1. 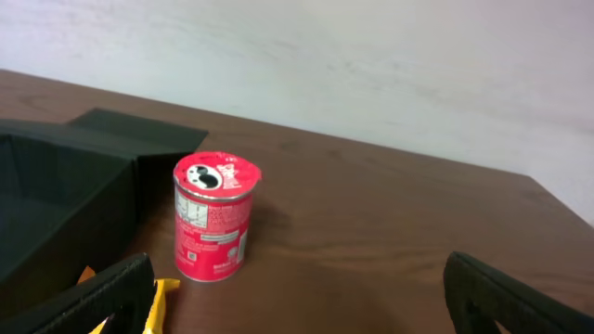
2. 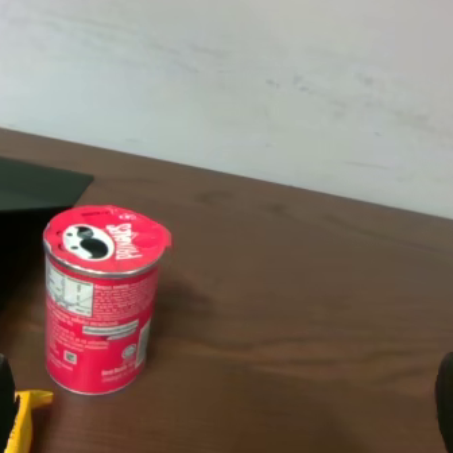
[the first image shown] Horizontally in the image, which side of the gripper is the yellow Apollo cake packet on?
Left
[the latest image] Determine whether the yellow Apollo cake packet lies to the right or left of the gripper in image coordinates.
Left
